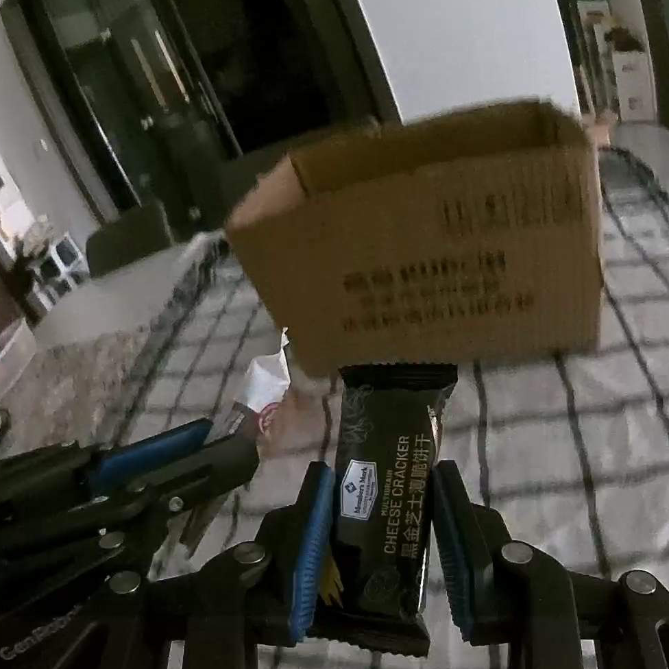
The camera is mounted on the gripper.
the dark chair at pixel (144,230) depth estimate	850mm.
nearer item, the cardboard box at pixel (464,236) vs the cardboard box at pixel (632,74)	The cardboard box at pixel (464,236).
